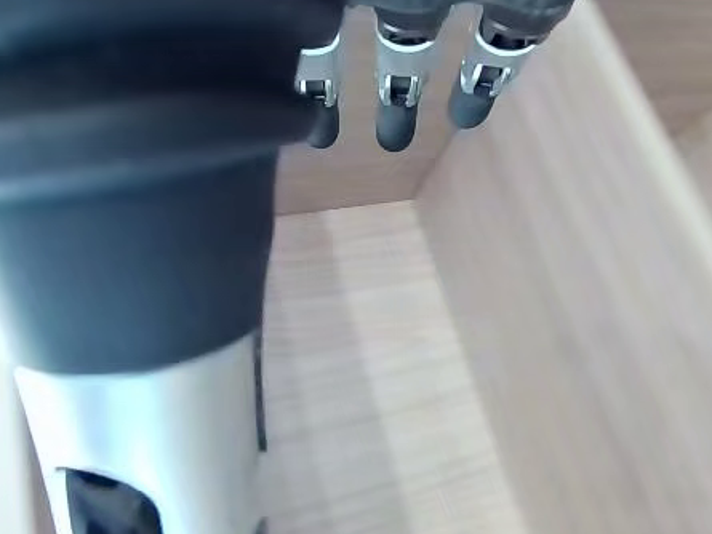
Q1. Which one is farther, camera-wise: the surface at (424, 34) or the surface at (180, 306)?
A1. surface at (424, 34)

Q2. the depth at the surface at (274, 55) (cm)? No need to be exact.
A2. 6

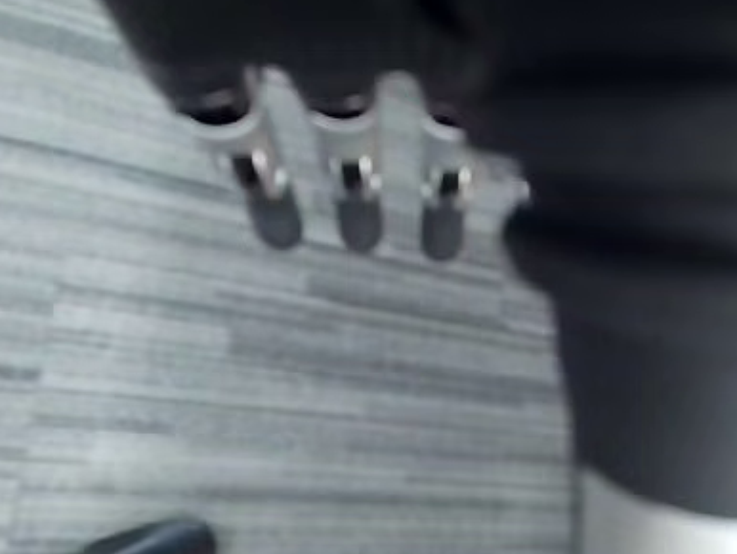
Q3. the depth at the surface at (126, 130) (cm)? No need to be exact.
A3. 64

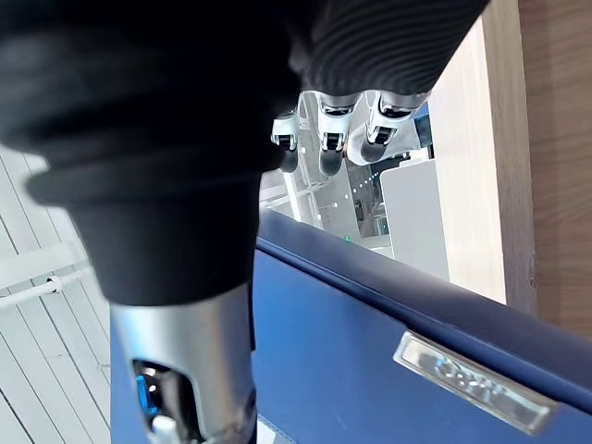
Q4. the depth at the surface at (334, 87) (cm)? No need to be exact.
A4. 9

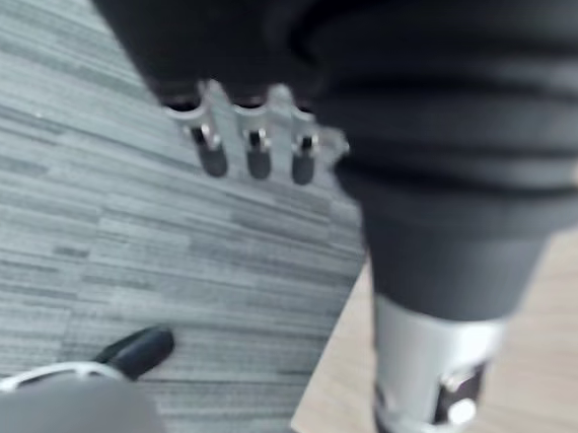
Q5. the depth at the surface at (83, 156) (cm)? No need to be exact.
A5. 57

